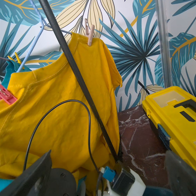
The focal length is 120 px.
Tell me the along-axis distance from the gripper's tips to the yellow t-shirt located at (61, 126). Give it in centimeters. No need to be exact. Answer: 14
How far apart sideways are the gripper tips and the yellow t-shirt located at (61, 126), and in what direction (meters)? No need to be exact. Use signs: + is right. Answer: -0.11
